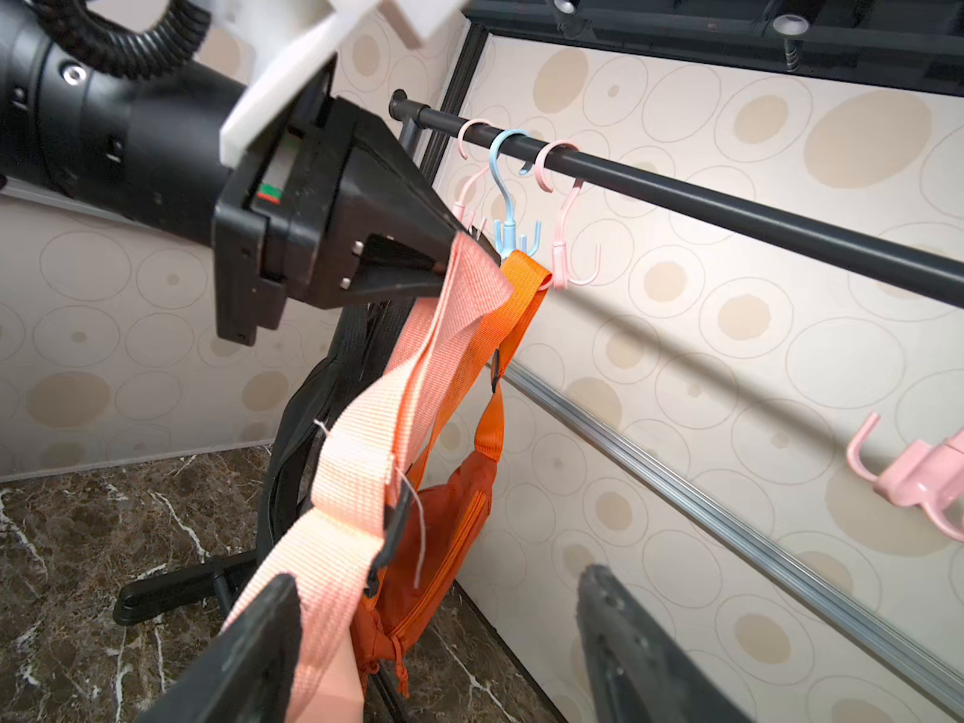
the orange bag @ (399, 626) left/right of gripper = Left.
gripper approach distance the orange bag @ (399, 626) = 20 cm.
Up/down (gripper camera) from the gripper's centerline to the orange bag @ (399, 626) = Down.
